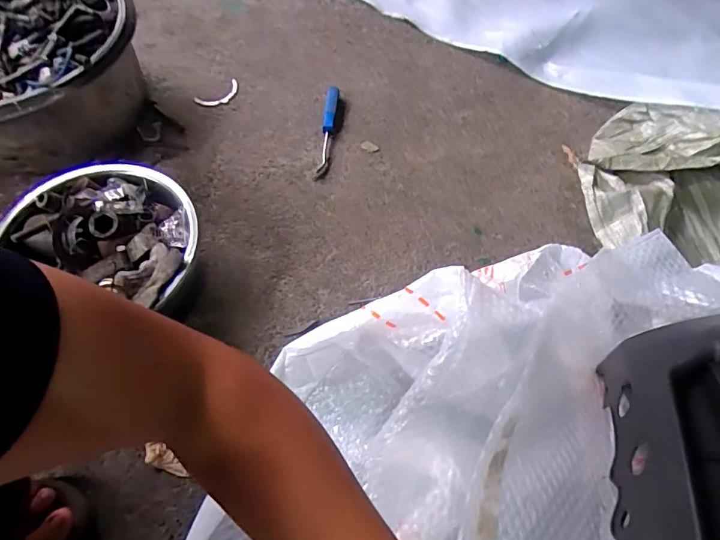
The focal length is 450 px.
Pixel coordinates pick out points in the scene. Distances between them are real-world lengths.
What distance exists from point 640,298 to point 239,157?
64.3 centimetres

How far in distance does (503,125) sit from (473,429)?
53.5cm

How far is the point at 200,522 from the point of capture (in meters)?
0.469

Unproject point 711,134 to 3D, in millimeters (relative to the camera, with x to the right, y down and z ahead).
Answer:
(552, -212, 700)

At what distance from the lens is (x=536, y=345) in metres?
0.493

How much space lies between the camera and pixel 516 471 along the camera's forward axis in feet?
1.468

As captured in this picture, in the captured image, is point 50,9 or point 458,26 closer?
point 50,9

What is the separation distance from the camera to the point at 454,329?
46.4 cm

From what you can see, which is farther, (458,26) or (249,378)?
(458,26)

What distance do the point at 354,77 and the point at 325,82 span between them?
0.057 metres

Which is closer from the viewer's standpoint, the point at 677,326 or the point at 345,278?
the point at 677,326

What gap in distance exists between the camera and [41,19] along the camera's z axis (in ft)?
2.263

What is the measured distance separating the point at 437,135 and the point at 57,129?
24.09 inches

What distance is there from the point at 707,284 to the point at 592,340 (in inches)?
5.38

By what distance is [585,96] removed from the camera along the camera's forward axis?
810 mm

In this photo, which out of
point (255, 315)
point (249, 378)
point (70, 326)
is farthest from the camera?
point (255, 315)

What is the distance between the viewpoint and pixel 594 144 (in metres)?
0.760

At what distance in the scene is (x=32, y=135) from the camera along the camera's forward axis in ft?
2.215

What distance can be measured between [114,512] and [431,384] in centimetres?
39.9

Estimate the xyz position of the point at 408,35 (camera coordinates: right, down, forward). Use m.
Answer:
(0.098, -0.474, 0.901)

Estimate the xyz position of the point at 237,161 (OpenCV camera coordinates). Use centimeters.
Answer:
(-21.6, -19.2, 78.6)

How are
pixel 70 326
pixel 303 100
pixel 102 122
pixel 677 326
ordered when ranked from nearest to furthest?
pixel 70 326, pixel 677 326, pixel 102 122, pixel 303 100

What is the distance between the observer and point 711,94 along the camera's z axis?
0.795m
